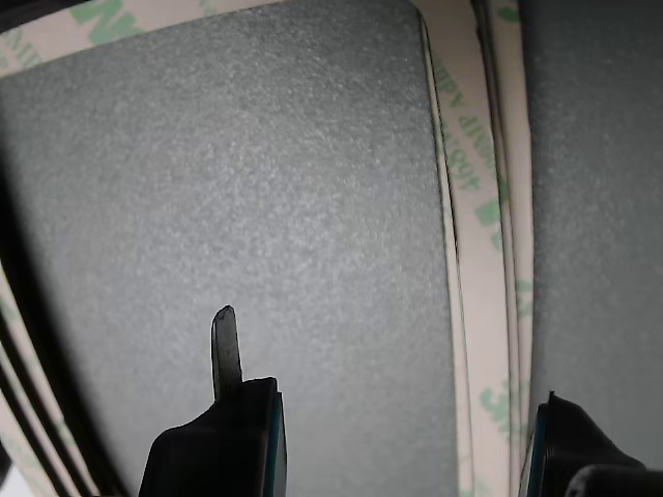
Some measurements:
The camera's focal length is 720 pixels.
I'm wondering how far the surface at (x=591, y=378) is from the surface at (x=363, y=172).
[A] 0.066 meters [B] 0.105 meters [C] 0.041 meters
B

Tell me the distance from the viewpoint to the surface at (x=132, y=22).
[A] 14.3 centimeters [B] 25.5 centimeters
A

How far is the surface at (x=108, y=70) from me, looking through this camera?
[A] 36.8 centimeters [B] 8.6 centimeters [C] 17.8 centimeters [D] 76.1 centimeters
C

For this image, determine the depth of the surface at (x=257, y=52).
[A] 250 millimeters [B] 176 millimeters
B

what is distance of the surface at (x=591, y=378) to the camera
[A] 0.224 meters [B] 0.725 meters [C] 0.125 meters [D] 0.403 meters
A

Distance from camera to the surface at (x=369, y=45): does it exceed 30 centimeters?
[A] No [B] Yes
A

